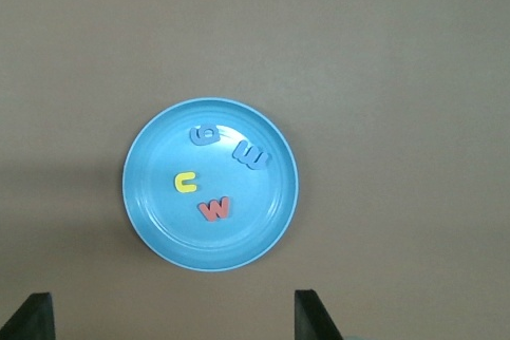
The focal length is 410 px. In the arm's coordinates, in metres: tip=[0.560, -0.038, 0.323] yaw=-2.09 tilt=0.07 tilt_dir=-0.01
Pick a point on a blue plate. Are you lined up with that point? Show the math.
Blue plate: at (210, 180)
Where the gripper would land: (199, 184)
Gap right in the image ≈ 0.012 m
Gap up in the image ≈ 0.005 m
Image right, in the arm's axes = (cos(yaw), sin(yaw)) = (cos(-2.09), sin(-2.09)) = (-0.496, -0.868)
Image up, in the arm's axes = (-sin(yaw), cos(yaw)) = (0.868, -0.496)
Move = gap right × image right + gap up × image up = 0.012 × (-0.496, -0.868) + 0.005 × (0.868, -0.496) = (-0.002, -0.013) m
New position = tip + move = (0.560, -0.038) + (-0.002, -0.013) = (0.558, -0.051) m
Length of the move = √((-0.002)² + (-0.013)²) = 0.013 m
Lined up (within 0.02 m)? 0.013 < 0.02, so yes
